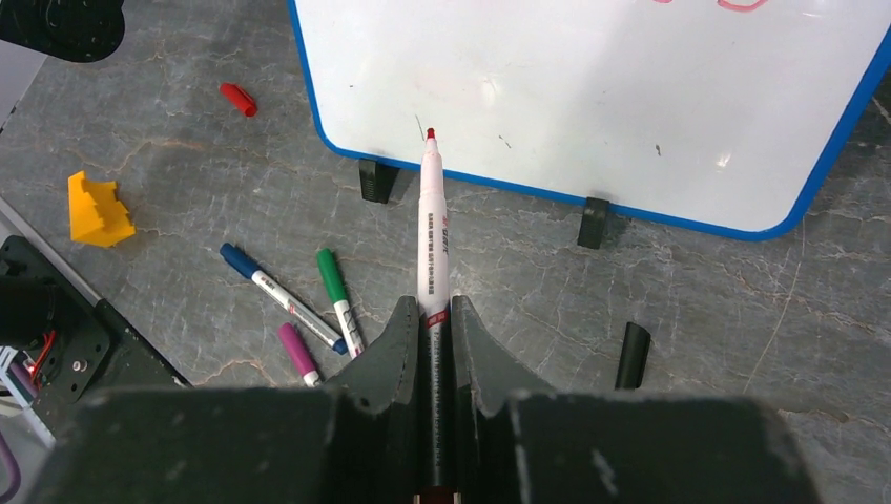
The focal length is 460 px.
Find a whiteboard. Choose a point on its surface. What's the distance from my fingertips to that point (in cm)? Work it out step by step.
Where the fingertips would meet: at (439, 306), depth ≈ 14.9 cm
Whiteboard: at (672, 107), depth ≈ 21.5 cm
Forward = object depth - fingertip depth = 21.5 - 14.9 = 6.6 cm
Right of the fingertips ≈ 11.1 cm
Down from the fingertips ≈ -8.7 cm
Total distance = sqrt(forward^2 + right^2 + down^2) = sqrt(6.6^2 + 11.1^2 + (-8.7)^2) = 15.6 cm
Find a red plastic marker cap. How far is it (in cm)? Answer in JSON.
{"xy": [230, 89], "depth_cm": 39.7}
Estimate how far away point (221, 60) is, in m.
0.423
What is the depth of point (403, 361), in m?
0.091
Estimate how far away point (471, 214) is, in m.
0.314
